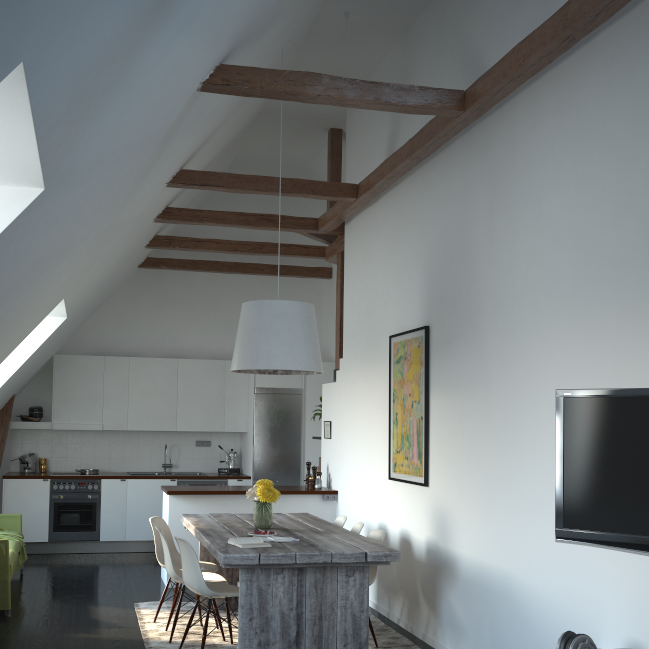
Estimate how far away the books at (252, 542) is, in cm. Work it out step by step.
Endpoints: (228, 544), (270, 543)
True size: about 27.3 cm
Apparent size = sqrt((270 - 228)^2 + (544 - 543)^2) = 42 px
Focal length: about 890 px
Distance = focal length * true size / apparent size = 890 * 27.3 / 42 = 578.5 cm
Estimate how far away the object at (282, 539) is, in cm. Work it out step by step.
Endpoints: (266, 538), (299, 540)
True size: about 22.3 cm
Apparent size = sqrt((299 - 266)^2 + (540 - 538)^2) = 33 px
Distance = focal length * true size / apparent size = 890 * 22.3 / 33 = 601.4 cm
